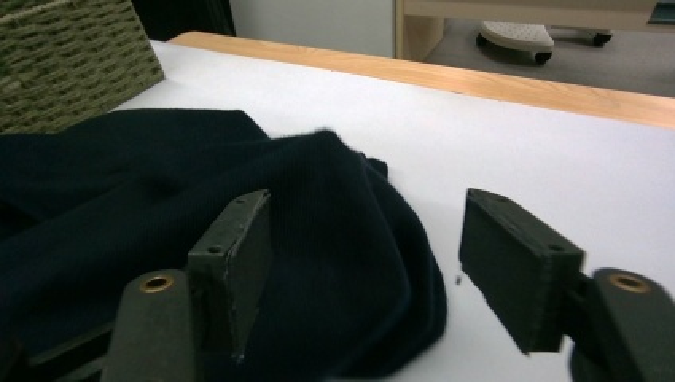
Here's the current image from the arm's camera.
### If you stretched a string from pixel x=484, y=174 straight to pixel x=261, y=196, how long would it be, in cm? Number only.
22.3

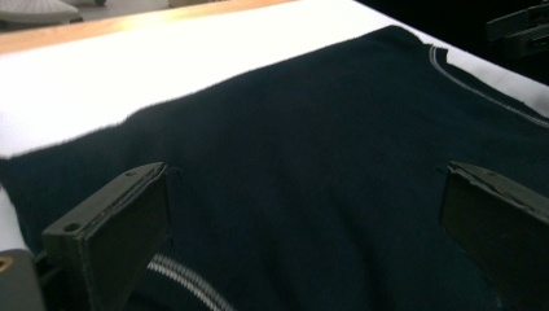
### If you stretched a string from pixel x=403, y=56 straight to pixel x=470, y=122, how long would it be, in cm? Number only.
14.2

